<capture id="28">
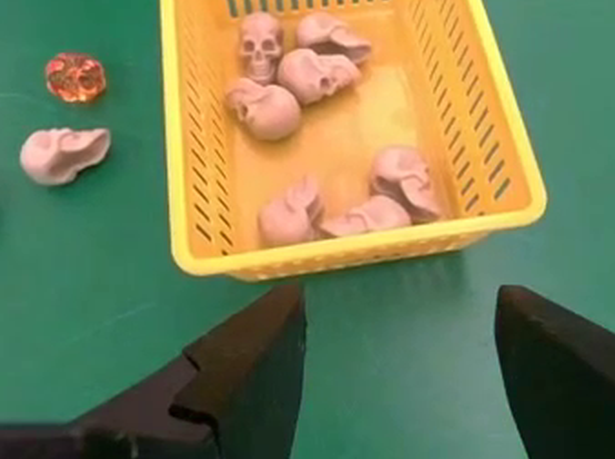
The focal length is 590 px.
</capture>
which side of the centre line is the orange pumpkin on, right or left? left
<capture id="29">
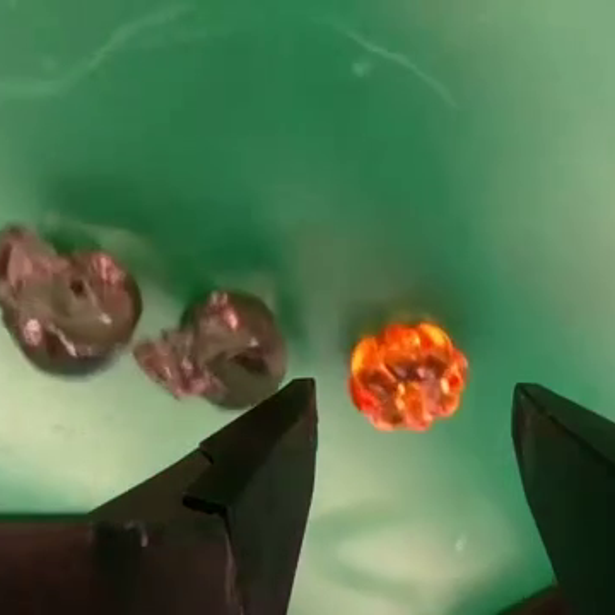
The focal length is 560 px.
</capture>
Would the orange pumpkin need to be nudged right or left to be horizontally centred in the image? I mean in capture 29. left
